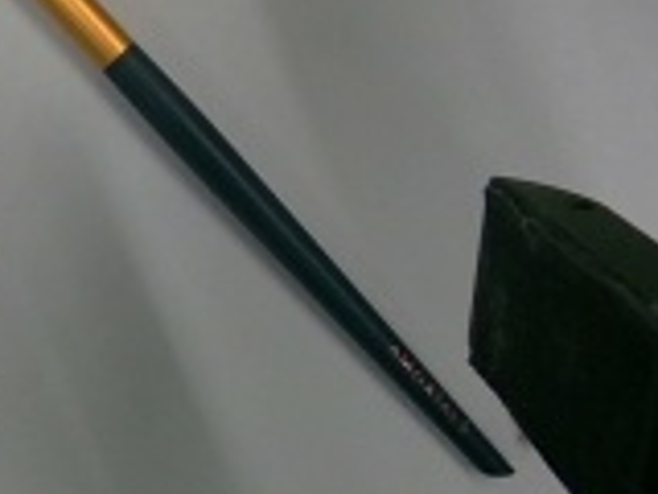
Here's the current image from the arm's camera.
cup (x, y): Not in this picture.
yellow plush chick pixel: Not in the image.
dist the paintbrush seen at [207, 142] to the spot at pixel [80, 438] (inches): 2.2
